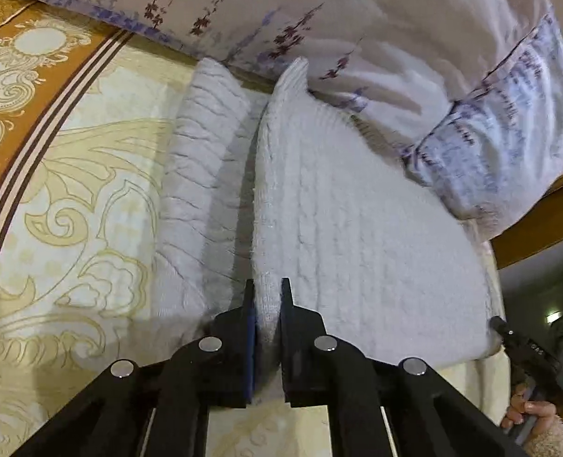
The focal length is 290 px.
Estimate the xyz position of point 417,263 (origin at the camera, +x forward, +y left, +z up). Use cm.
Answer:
(23.5, -12.1, -3.2)

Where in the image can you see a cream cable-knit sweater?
(363, 231)

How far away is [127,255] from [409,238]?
0.741 ft

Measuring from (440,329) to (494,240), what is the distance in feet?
5.47

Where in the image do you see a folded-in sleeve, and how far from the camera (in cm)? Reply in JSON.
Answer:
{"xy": [200, 175], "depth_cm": 13.7}

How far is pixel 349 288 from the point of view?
0.17 metres

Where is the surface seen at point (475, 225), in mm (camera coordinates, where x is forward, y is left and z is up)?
(430, -348, 3)

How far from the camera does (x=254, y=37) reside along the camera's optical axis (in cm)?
17.5

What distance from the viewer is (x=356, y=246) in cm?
18.7

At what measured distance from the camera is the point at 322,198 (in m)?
0.18

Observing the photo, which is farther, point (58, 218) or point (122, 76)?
point (122, 76)

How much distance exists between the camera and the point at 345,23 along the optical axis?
0.17 m

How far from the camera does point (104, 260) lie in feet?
0.35

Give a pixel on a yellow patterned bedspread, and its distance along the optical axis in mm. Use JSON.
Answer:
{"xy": [51, 212], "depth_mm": 98}

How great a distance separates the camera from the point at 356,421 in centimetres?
5.0

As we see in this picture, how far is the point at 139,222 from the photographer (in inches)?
4.93

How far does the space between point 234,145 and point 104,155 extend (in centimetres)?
7.4

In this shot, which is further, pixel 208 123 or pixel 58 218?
pixel 208 123

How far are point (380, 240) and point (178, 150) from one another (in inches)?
6.06
